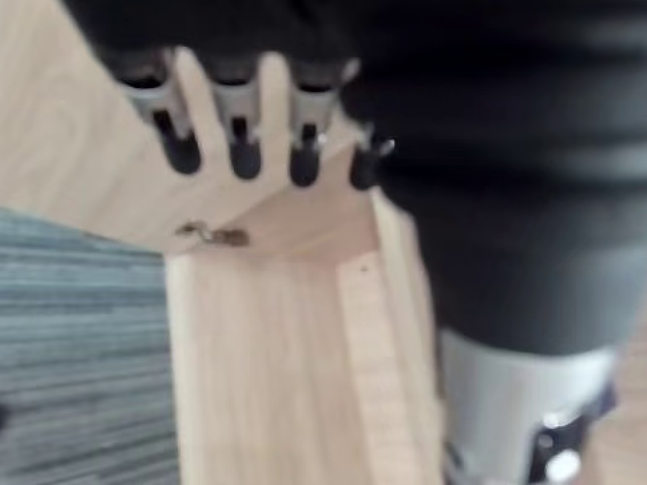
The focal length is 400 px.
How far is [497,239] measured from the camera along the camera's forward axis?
4.8cm

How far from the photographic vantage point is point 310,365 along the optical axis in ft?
2.40

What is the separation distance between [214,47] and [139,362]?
2.071 ft

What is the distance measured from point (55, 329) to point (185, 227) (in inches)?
9.08

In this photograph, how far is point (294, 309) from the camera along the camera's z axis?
2.448 feet

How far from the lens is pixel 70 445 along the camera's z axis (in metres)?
0.51

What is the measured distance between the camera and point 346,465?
71.9cm

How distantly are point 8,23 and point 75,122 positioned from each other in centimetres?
9.3

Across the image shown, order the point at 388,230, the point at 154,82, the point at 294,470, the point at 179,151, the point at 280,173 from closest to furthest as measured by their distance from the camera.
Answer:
the point at 154,82
the point at 179,151
the point at 388,230
the point at 280,173
the point at 294,470

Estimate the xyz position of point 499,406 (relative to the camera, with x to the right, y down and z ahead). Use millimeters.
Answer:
(27, 25, 62)

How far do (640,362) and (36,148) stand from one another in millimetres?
696

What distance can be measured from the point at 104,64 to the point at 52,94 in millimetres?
276

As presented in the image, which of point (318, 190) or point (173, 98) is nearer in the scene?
point (173, 98)

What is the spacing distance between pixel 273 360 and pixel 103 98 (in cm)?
49.4

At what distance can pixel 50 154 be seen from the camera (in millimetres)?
375

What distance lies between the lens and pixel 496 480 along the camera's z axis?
0.07 metres

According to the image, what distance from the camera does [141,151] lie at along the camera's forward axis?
1.219 ft

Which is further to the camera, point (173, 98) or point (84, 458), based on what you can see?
point (84, 458)

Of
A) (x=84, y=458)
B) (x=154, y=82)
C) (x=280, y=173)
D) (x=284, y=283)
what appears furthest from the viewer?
(x=284, y=283)

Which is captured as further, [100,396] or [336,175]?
[100,396]

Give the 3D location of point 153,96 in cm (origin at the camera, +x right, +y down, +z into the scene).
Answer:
(-4.7, -4.0, 11.1)

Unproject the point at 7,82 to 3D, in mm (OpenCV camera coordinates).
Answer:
(-231, -117, 290)

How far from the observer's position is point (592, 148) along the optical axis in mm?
42
